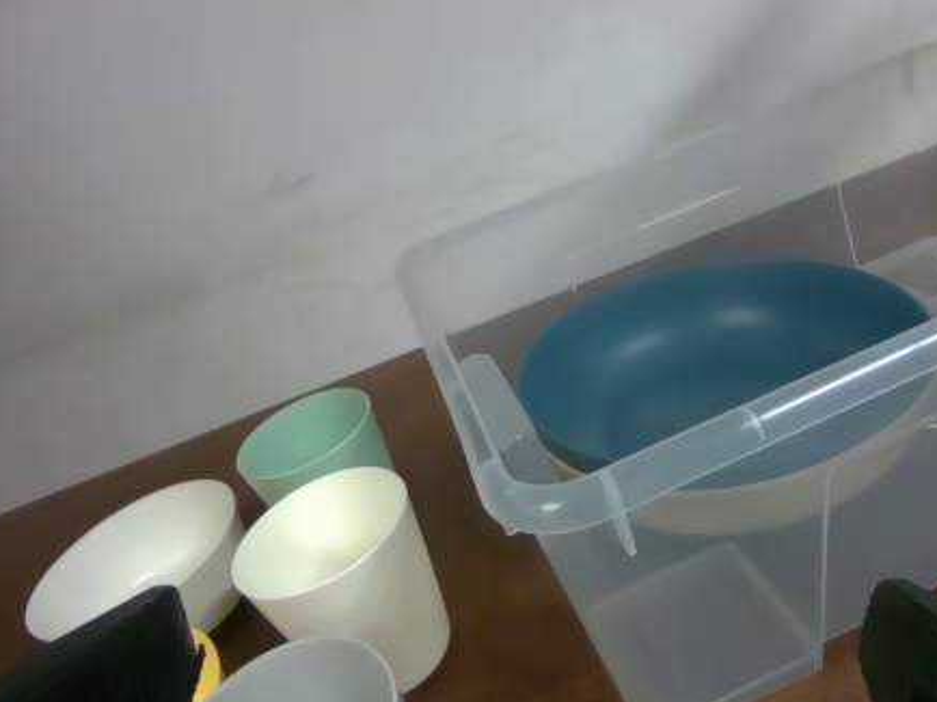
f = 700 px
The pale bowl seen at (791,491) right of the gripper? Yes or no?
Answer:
yes
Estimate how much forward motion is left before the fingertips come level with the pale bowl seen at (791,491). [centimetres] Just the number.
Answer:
10.7
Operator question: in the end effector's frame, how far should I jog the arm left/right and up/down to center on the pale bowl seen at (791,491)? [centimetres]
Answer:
7.9 to the right, then 5.5 down
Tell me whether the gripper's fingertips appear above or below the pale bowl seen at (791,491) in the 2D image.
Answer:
below
